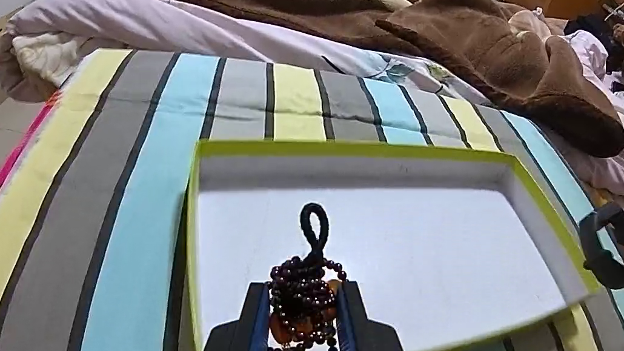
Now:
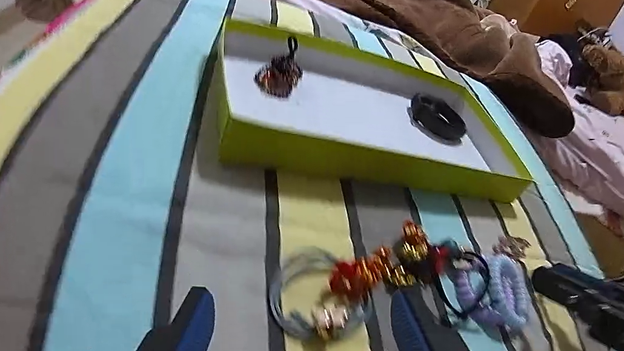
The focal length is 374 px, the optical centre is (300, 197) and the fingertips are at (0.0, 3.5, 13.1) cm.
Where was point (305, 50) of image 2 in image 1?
[306, 158]
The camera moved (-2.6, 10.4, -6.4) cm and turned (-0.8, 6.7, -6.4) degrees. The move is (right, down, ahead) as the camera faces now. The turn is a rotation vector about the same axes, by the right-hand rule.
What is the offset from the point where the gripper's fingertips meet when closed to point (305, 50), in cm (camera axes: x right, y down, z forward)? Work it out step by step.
Match in image 1: (306, 158)
Lens distortion: too large to triangulate
Estimated depth ≈ 32.4 cm
Right of the camera ≈ 0.5 cm
Down from the camera ≈ -13.5 cm
Offset = (right, down, depth) - fingertips = (0.5, -13.5, 32.4) - (0.0, 3.5, 13.1) = (0.5, -17.0, 19.3) cm
Would the fingertips close on that exact spot? no
